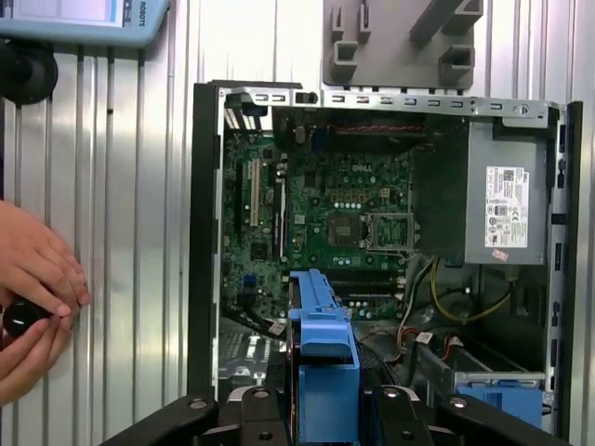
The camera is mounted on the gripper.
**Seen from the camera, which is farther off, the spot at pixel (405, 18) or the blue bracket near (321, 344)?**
The spot at pixel (405, 18).

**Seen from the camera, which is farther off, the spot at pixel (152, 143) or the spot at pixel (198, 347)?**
The spot at pixel (152, 143).

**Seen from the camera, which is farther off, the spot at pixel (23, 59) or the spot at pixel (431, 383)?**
The spot at pixel (23, 59).

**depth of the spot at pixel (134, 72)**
49.4 cm.

